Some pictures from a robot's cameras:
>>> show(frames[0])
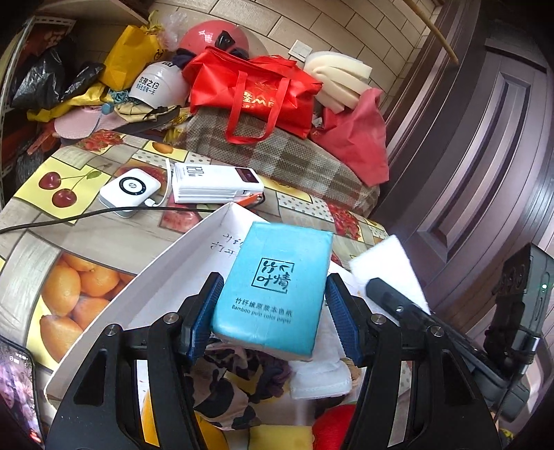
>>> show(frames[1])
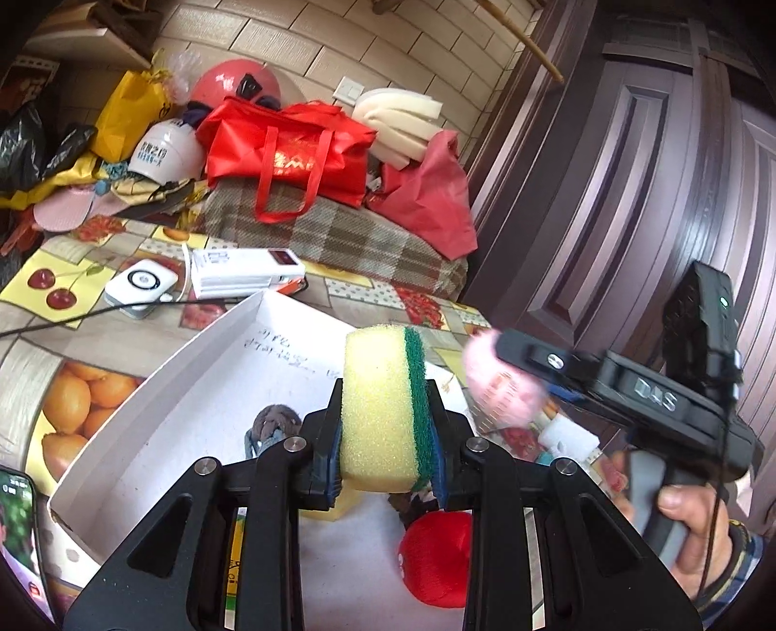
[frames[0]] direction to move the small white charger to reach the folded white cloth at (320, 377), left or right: right
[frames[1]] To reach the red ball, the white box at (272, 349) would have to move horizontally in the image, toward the right.
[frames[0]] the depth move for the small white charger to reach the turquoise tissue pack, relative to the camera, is closer
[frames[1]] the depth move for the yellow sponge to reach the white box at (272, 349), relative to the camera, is farther
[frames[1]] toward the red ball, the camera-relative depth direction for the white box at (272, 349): closer
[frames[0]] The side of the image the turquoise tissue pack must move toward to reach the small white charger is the left.
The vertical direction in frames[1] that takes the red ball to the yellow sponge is up.
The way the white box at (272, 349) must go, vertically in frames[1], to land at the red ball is down.
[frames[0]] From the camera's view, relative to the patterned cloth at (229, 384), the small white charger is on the left.
